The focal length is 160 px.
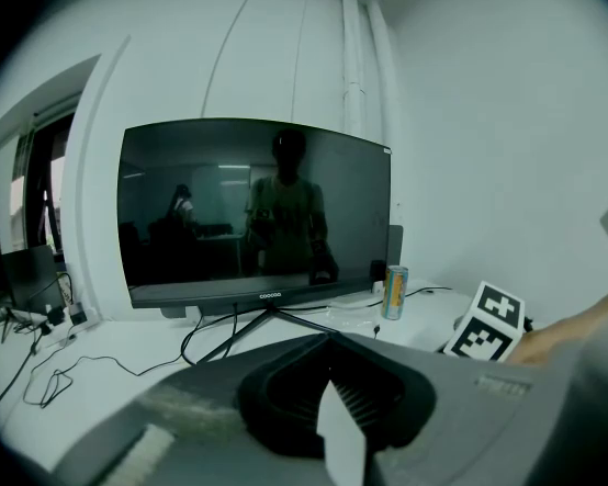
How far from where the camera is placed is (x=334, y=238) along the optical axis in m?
0.356

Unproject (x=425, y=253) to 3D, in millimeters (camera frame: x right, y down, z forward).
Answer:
(568, 50, 657)

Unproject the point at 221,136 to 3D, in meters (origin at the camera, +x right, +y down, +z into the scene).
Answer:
(-0.156, -0.196, 0.264)

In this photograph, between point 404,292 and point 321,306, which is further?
point 321,306

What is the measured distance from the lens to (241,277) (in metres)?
0.315

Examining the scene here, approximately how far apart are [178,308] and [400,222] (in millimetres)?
779

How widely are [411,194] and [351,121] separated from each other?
1.430 ft

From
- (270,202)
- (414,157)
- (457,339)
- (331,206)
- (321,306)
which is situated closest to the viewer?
(457,339)

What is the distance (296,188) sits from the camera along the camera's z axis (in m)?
0.318

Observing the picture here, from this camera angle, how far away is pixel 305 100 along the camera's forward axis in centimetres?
50.1

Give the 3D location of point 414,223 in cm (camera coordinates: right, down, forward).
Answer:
(53.5, -10.0, 70.0)

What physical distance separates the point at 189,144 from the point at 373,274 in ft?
1.639

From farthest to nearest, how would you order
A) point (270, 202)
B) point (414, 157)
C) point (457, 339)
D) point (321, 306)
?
point (414, 157) > point (321, 306) > point (270, 202) > point (457, 339)

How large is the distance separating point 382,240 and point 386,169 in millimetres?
186

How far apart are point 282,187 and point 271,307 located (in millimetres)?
298

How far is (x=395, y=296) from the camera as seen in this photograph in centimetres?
36.6

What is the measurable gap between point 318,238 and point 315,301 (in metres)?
0.243

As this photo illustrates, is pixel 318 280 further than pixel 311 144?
Yes

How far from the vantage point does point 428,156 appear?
1.953ft

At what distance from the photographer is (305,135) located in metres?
0.304

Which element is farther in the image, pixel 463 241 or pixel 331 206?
pixel 463 241

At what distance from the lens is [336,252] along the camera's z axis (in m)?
0.363

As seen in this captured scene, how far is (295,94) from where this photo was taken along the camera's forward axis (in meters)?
0.488
